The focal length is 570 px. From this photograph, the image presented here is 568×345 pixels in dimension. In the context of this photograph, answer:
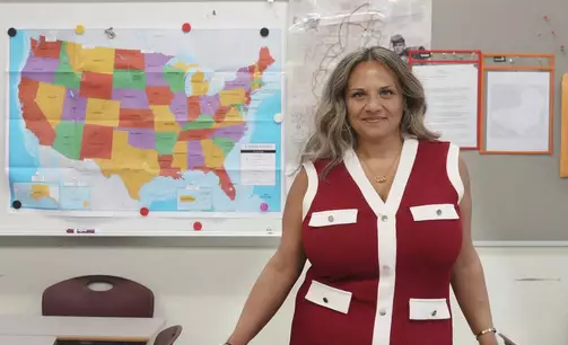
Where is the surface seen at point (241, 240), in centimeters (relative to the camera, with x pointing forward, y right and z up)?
(276, -21, -33)

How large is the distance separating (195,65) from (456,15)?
50.1 inches

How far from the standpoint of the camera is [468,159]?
9.16 ft

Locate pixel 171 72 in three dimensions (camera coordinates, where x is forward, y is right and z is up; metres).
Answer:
(2.73, -0.55, 0.49)

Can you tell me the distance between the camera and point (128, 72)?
2.73m

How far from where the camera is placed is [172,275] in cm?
277

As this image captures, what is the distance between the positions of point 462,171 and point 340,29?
137 centimetres

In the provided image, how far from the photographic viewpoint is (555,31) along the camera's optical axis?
2781 mm

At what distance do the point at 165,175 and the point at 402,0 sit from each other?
141 centimetres

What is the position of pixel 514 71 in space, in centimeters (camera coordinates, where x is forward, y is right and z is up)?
(277, 110, 48)

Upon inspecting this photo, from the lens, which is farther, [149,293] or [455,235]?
[149,293]

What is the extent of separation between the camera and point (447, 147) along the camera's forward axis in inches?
61.2

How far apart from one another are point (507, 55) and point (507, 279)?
1.08m

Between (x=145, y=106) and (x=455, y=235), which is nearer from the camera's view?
(x=455, y=235)

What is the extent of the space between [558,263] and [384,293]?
175cm

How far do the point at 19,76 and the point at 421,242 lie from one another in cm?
218

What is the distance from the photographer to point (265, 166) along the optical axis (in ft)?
8.98

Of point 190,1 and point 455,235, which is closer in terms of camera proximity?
point 455,235

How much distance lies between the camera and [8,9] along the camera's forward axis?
2.72 meters

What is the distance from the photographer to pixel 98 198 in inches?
108

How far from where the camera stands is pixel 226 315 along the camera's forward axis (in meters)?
2.79
